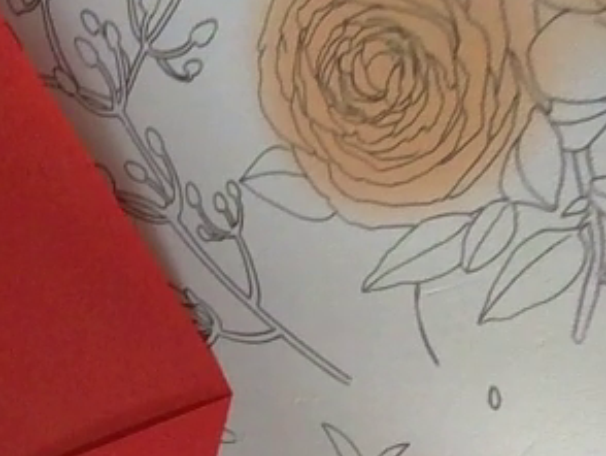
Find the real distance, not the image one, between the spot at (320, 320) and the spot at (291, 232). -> approx. 0.014 m
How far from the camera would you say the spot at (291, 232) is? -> approx. 0.122 m
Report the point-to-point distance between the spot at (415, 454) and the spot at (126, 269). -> approx. 0.056 m
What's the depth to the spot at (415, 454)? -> approx. 0.120 m
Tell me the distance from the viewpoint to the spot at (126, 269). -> approx. 0.135 m
